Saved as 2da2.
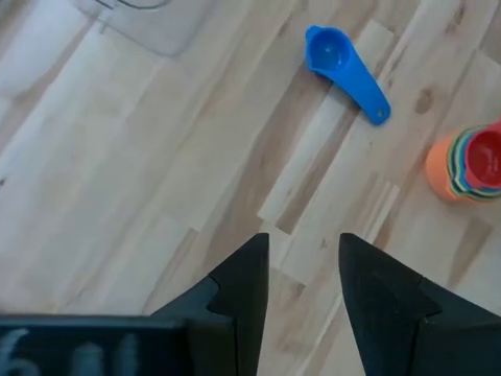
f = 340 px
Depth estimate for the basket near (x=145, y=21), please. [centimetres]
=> around 39.7 cm
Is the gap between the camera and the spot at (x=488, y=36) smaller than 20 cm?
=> no
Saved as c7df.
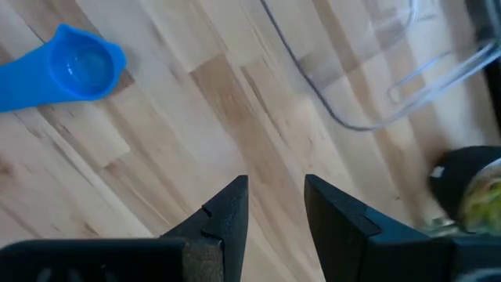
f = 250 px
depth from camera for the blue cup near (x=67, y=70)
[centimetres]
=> around 21.0 cm
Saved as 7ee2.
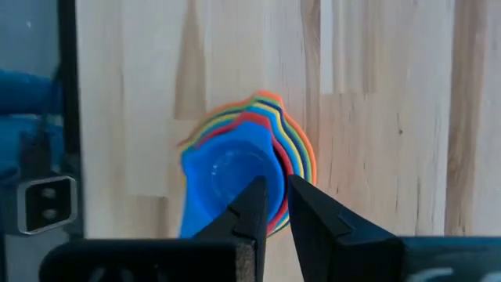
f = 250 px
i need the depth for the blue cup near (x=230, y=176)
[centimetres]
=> around 14.1 cm
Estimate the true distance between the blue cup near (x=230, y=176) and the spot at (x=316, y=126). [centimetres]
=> around 8.8 cm
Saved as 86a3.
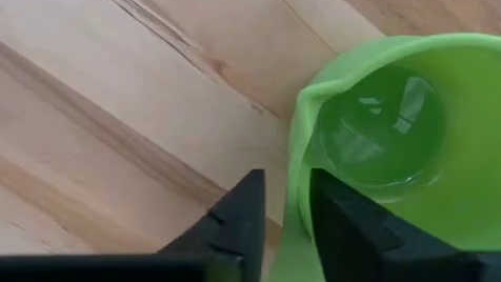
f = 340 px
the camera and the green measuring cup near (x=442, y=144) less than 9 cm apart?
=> no
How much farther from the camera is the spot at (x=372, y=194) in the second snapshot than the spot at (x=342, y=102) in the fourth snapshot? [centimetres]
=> 17.7 cm
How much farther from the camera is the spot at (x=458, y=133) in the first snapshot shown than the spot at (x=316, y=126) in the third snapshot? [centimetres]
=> 14.3 cm
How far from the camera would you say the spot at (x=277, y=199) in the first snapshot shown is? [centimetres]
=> around 38.2 cm
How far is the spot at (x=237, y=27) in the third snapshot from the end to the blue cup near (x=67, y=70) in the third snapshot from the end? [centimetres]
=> around 14.9 cm
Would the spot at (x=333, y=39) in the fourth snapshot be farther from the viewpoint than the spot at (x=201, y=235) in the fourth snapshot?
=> yes
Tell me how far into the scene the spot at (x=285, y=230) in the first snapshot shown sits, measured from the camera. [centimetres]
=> around 37.9 cm
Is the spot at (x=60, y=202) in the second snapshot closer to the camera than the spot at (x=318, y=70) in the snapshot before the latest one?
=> no
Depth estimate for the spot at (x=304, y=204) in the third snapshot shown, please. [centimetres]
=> around 7.8 cm
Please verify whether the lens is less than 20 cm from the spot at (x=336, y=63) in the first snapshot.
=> no
